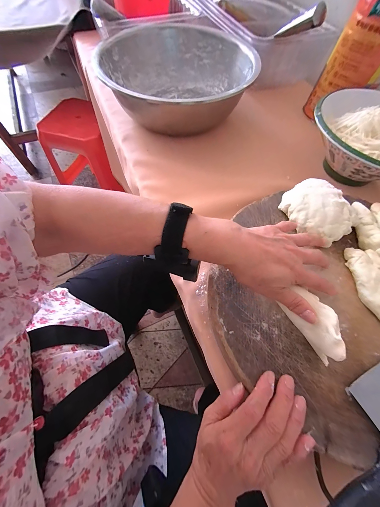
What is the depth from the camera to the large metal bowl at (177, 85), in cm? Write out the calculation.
Opposite edges: (94, 70), (261, 70)
Physical span across the view ≈ 38.6 cm
Span in the image = 261 − 94 = 167 px
Focal length ≈ 200 px
Depth = focal length × physical span / span in the image = 200 × 38.6 / 167 = 46.2 cm
